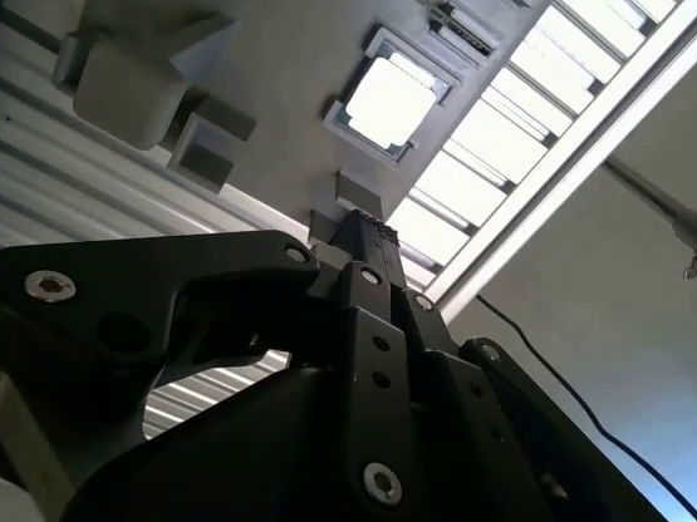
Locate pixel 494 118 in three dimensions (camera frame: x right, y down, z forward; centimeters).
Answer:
(9.3, -9.1, 31.5)

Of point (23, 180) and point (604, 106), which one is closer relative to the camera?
point (604, 106)

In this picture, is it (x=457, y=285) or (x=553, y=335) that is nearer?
(x=457, y=285)

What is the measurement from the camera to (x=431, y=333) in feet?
0.376

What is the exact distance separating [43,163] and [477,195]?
29.4 cm

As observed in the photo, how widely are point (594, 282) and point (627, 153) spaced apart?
38.1 cm

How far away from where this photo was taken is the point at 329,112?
29.4 cm

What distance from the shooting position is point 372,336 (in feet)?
0.315

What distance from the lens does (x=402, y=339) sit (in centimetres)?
10.1

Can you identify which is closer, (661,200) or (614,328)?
(661,200)

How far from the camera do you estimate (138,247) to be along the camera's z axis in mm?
88

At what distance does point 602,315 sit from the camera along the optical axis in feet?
4.788

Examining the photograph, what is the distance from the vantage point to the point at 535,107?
1.023 ft

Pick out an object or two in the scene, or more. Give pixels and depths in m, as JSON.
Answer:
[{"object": "cpu", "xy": [391, 99], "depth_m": 0.286}]

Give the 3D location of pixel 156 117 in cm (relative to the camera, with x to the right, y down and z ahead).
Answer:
(-6.6, -4.9, 17.0)

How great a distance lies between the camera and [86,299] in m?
0.072

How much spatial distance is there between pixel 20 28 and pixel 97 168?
0.089 m

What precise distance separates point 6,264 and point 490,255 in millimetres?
334
